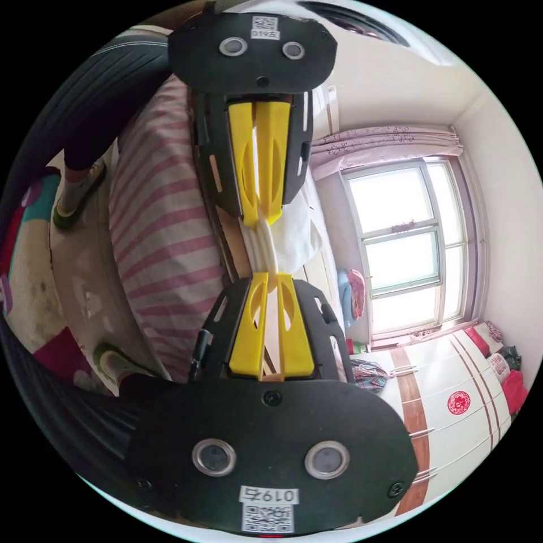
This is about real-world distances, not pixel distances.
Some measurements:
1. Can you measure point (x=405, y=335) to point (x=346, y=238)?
2.87 m
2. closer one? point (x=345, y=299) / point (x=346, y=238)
point (x=345, y=299)
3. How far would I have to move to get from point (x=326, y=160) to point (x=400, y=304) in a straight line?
3.58 m
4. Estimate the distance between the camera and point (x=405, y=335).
2.95 m
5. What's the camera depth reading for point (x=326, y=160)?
2.45 m
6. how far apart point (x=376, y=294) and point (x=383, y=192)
2.27 m
